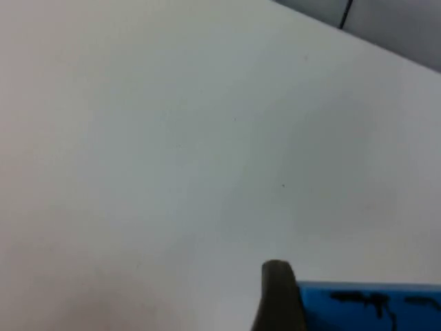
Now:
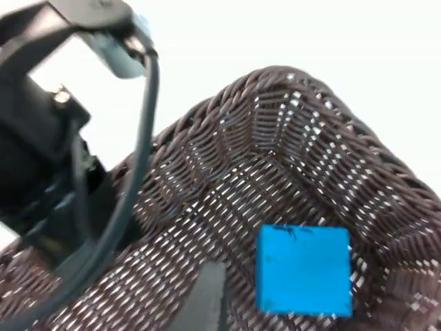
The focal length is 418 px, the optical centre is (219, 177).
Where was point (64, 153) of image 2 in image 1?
moved
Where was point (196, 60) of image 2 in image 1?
out of view
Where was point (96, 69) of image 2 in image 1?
out of view
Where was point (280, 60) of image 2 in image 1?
out of view
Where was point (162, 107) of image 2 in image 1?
out of view
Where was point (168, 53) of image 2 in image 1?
out of view
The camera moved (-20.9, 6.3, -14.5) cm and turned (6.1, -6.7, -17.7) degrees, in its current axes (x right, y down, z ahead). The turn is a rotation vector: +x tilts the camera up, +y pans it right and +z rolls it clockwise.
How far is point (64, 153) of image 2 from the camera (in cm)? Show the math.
Match in image 1: it moved, so can't triangulate
Depth: about 20.1 cm
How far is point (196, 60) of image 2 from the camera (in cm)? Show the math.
Match in image 1: out of view, so can't triangulate
Depth: about 47.4 cm
